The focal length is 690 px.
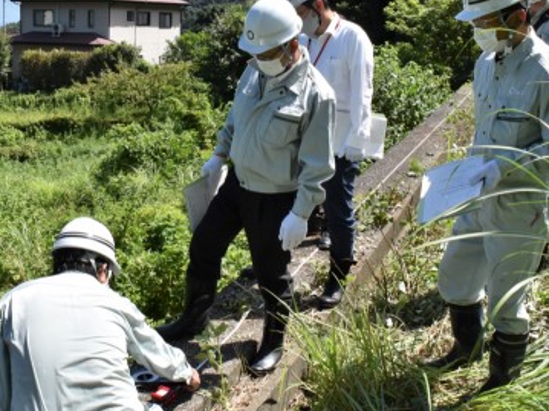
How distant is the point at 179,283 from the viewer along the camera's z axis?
5.04 metres

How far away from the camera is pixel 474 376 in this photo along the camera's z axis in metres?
2.83

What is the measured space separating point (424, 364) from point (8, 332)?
168 centimetres

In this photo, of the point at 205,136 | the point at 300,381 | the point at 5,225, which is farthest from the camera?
the point at 205,136

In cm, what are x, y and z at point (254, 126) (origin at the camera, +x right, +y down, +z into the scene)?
(-9, -35, 300)

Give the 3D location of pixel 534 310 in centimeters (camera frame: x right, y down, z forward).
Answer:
(119, 48, 326)

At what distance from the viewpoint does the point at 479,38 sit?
9.08ft

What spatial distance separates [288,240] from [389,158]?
10.8ft

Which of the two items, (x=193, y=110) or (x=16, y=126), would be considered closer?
(x=193, y=110)

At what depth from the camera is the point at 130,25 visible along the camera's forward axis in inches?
1545

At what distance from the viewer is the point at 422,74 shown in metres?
9.42

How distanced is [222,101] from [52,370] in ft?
62.6

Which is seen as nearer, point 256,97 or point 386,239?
point 256,97

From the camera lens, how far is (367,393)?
268 centimetres

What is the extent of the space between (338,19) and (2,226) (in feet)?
18.8

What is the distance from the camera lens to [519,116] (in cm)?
264

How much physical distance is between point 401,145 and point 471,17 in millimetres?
3784

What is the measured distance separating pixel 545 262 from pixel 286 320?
153 cm

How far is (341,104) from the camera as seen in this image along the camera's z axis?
3.82 m

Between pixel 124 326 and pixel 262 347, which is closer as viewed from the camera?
pixel 124 326

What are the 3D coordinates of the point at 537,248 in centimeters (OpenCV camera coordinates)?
(96, 15, 258)

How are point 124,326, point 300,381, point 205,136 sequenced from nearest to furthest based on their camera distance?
point 124,326 < point 300,381 < point 205,136

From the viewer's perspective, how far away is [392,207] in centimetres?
479
